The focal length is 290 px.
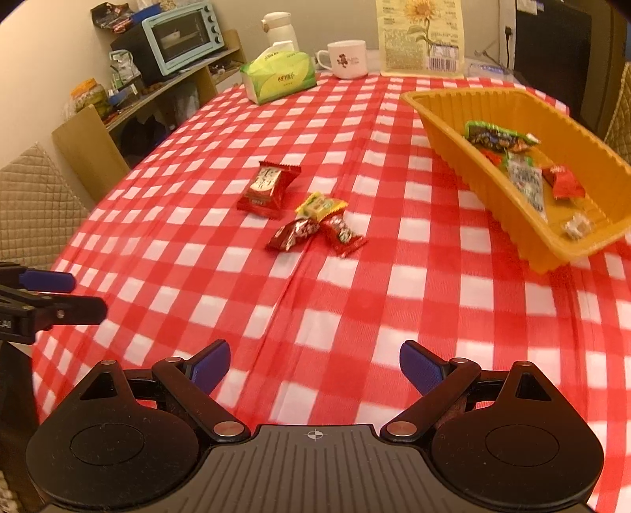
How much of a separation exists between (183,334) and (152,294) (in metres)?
0.07

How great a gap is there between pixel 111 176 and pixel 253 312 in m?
0.99

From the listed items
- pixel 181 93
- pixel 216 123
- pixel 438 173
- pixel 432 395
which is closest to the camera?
pixel 432 395

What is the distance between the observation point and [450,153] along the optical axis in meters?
0.27

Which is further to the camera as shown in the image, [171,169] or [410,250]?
[171,169]

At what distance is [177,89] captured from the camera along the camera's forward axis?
1.09 metres

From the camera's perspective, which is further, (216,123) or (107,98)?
(107,98)

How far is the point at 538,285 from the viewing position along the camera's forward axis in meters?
0.19

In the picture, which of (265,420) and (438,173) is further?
(438,173)

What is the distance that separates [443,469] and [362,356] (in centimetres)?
14.7

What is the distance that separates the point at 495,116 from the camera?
309 millimetres

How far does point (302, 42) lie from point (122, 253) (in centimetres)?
130.6

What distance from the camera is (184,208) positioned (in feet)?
1.11

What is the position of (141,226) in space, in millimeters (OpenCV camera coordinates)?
(-229, -62, 339)

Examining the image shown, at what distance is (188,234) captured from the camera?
0.31m

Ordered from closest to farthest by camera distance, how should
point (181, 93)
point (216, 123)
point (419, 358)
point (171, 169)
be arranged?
1. point (419, 358)
2. point (171, 169)
3. point (216, 123)
4. point (181, 93)

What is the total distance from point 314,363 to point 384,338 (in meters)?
0.05

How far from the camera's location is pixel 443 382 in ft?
0.25

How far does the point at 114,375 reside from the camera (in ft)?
0.23

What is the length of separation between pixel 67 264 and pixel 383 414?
475mm

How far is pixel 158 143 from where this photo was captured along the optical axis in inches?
42.42

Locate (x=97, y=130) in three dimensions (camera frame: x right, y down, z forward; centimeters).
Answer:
(-69.2, -45.4, 66.6)

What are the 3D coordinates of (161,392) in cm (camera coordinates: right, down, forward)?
(-4.7, 3.7, 7.7)
